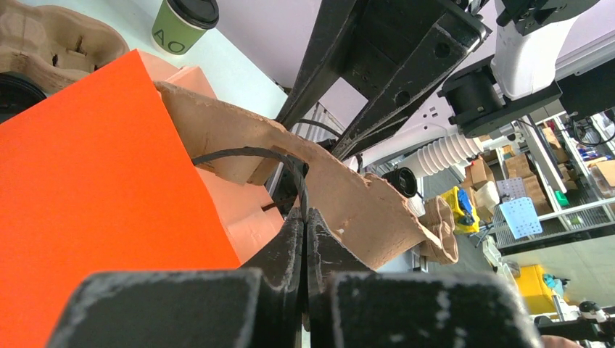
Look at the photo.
Q: From the camera's point of view, which is nearer: the takeout coffee at (183,22) or the spot at (465,238)?
A: the takeout coffee at (183,22)
Q: Need to know if the spot at (542,235) is further from the camera than the spot at (569,51).
A: yes
Q: Of the spot at (582,251) and the spot at (94,85), which lies nearer to the camera?
A: the spot at (94,85)
